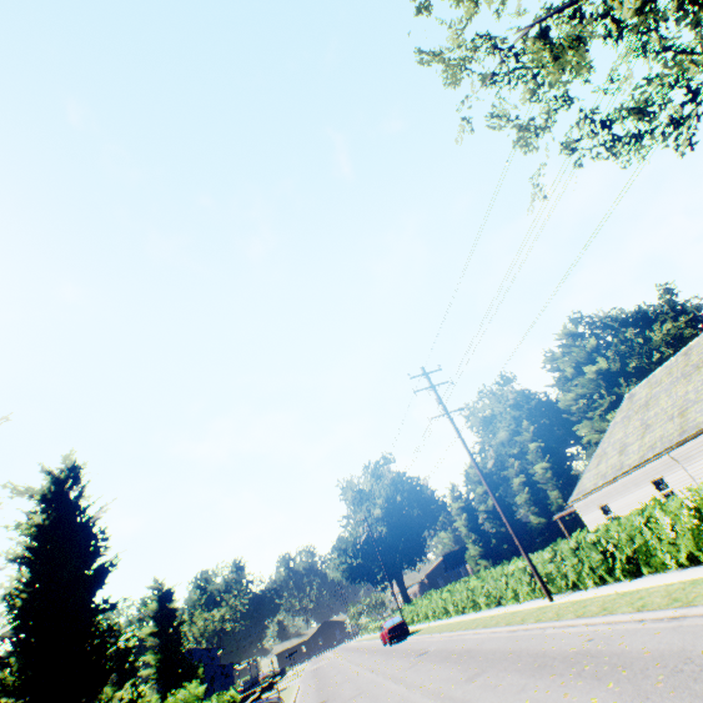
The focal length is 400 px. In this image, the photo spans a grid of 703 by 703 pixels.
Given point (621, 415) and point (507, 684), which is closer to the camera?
point (507, 684)

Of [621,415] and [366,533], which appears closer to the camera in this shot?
[621,415]

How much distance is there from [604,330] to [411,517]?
50.7 meters

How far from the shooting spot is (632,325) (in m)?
73.5

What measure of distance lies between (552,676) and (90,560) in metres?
13.9

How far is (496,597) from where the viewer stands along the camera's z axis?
2234 cm

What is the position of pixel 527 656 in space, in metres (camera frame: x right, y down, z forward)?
(4.57, 7.88, 10.12)

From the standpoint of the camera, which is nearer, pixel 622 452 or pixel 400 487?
pixel 622 452

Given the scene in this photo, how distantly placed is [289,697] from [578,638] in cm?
2612

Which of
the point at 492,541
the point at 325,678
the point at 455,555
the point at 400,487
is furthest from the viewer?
the point at 400,487

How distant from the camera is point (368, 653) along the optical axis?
33394 mm

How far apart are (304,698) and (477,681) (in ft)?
63.8

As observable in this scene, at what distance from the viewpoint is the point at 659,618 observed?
8.22 m

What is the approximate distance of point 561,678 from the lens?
7.48 m

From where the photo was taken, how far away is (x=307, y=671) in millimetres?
49842

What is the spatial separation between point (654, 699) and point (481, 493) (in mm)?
51141

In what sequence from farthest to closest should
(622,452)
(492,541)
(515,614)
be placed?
1. (492,541)
2. (622,452)
3. (515,614)

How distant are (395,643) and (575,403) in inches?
1567

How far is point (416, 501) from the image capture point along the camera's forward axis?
66.0 metres

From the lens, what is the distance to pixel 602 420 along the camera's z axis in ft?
169

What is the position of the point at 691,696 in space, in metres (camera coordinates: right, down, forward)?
(4.27, 4.33, 4.85)

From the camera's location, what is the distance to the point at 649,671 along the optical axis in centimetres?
605

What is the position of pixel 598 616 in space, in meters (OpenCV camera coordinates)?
(6.47, 6.92, 10.17)
